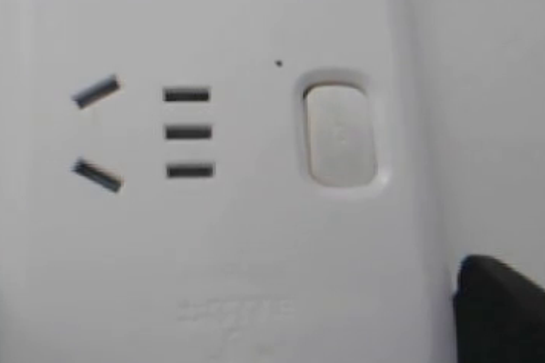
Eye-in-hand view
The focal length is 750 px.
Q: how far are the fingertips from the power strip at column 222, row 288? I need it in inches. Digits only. 0.5
